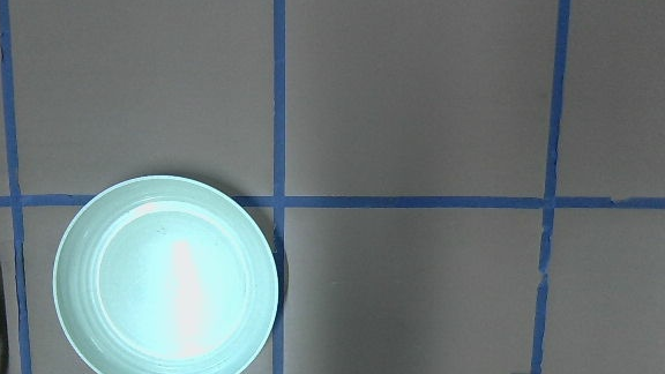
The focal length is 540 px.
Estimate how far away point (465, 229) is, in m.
0.482
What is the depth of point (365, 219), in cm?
48.2
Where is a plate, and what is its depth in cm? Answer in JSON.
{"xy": [165, 276], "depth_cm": 48.9}
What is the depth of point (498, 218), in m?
0.480
